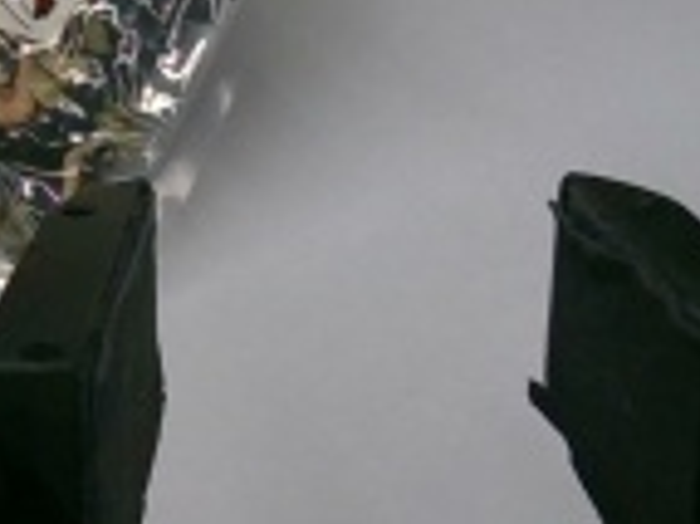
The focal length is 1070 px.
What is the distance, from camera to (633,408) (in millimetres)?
85

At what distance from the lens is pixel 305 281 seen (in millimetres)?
268

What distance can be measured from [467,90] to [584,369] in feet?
0.765

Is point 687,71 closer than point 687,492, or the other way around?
point 687,492

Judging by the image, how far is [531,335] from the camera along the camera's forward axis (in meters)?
0.258

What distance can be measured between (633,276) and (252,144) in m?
0.225

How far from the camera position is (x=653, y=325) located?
81 mm

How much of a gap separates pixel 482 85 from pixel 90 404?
0.264 metres

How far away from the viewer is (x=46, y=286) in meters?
0.082

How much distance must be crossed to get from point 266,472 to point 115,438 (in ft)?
0.521

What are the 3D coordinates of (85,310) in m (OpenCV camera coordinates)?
(-0.019, 0.004, 0.077)

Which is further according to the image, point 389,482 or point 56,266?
point 389,482

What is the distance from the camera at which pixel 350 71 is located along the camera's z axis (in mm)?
324

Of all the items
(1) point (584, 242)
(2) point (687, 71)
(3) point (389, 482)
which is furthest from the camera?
(2) point (687, 71)

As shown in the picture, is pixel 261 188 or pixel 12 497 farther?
pixel 261 188

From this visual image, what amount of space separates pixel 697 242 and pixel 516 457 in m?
0.156

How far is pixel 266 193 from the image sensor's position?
11.36 inches

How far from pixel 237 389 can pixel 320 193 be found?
0.219ft

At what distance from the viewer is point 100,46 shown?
25.3cm

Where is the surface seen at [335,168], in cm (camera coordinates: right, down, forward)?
(-0.4, -2.6, 29.5)

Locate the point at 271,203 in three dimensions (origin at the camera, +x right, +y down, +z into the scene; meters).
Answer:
(-0.021, -0.016, 0.286)

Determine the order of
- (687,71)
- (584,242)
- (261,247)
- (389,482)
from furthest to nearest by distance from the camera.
(687,71), (261,247), (389,482), (584,242)

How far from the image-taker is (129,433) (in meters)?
0.082
